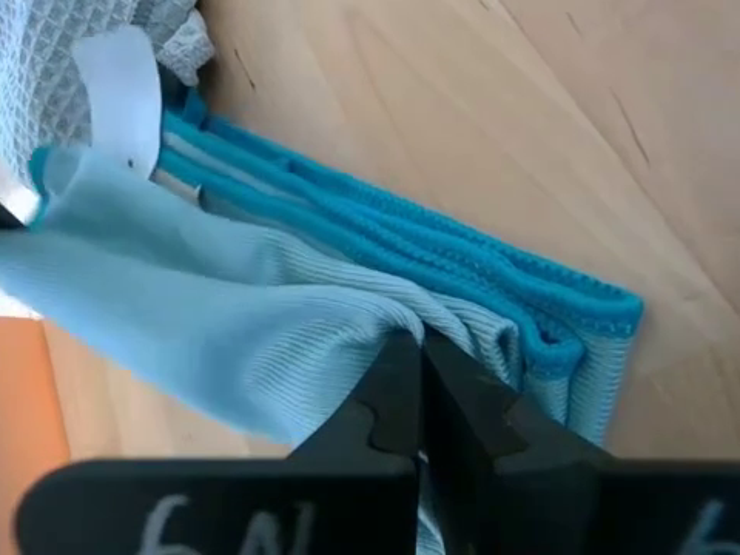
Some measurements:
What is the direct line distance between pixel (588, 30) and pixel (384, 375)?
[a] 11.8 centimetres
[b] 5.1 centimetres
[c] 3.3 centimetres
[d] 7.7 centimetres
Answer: [d] 7.7 centimetres
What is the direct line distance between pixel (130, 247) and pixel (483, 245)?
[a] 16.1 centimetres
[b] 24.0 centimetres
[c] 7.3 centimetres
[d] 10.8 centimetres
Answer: [d] 10.8 centimetres
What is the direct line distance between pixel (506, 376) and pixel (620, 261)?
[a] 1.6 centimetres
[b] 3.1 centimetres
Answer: [b] 3.1 centimetres
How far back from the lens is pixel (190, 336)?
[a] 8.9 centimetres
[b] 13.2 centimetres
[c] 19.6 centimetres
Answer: [b] 13.2 centimetres
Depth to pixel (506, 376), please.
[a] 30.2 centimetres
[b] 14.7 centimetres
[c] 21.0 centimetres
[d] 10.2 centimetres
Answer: [d] 10.2 centimetres
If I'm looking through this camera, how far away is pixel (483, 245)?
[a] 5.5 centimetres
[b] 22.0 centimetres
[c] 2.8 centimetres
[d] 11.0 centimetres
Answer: [d] 11.0 centimetres
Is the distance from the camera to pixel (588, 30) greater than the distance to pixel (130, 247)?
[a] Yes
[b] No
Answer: [b] No
